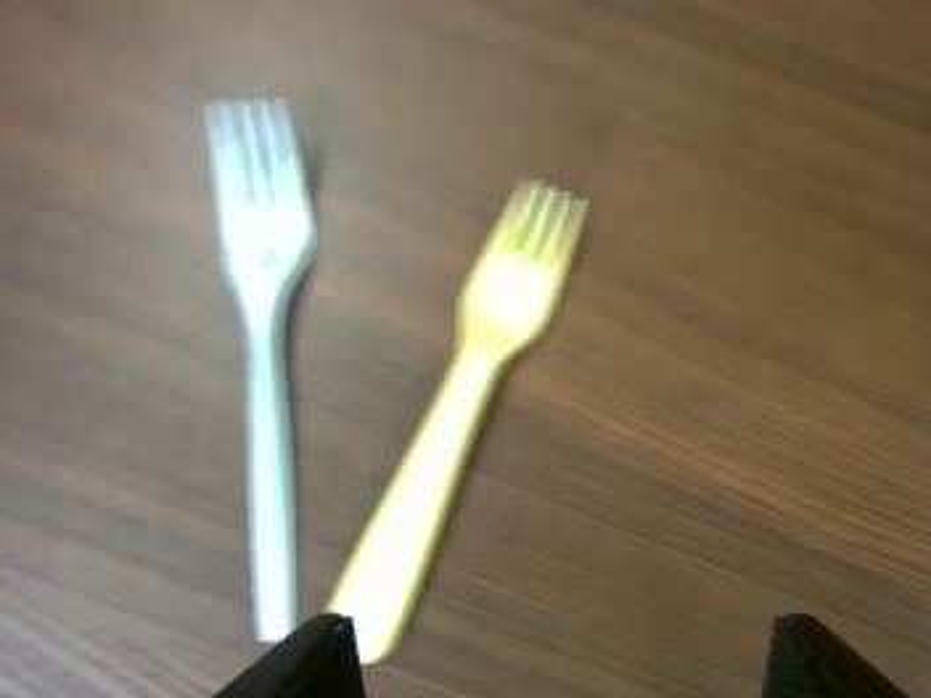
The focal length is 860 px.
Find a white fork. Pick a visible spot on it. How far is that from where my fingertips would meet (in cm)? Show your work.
Where the fingertips would meet: pixel (564, 655), depth ≈ 9.5 cm
White fork: pixel (268, 239), depth ≈ 27.4 cm
Ahead = object depth - fingertip depth = 27.4 - 9.5 = 17.9 cm
Right of the fingertips ≈ -9.6 cm
Down from the fingertips ≈ -7.0 cm
Total distance = √(ahead² + right² + down²) = √(17.9² + (-9.6)² + (-7.0)²) = 21.5 cm
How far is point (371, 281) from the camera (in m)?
0.280
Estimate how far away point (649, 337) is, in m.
0.281
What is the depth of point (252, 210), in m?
0.276
